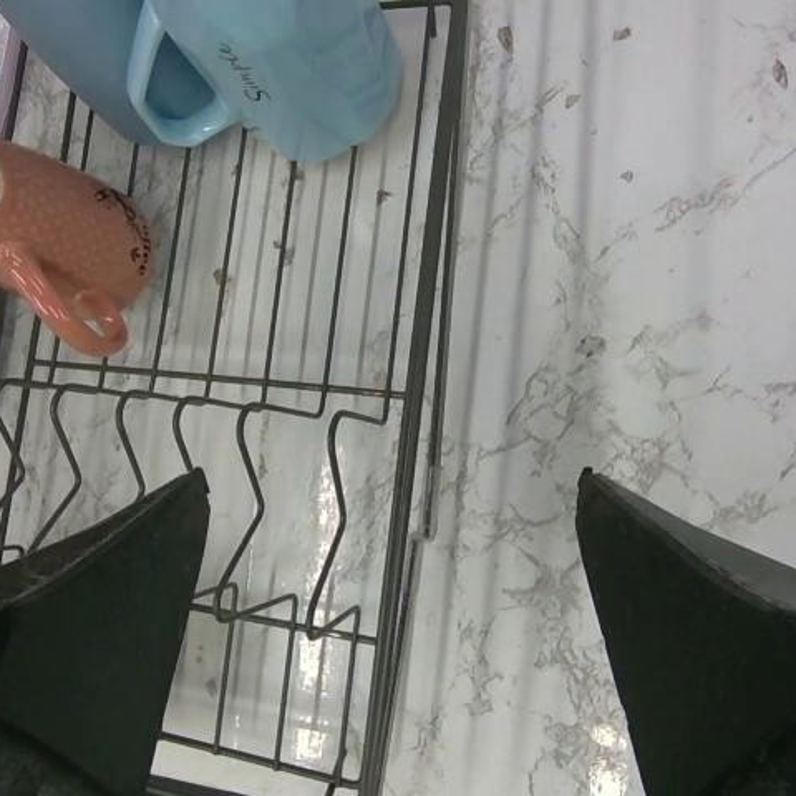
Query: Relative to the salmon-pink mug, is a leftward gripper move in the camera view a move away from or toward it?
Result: toward
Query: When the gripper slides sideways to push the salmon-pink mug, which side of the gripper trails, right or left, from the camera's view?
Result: right
